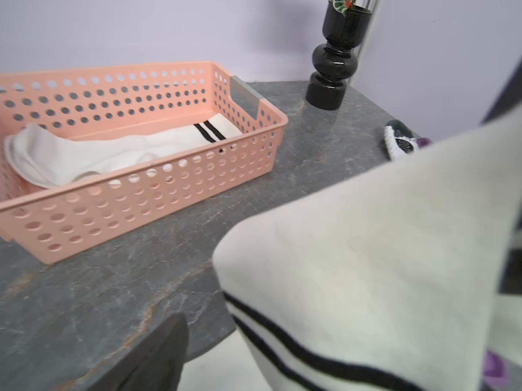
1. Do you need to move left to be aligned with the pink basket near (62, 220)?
yes
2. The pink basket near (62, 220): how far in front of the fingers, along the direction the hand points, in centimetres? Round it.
approximately 10 centimetres
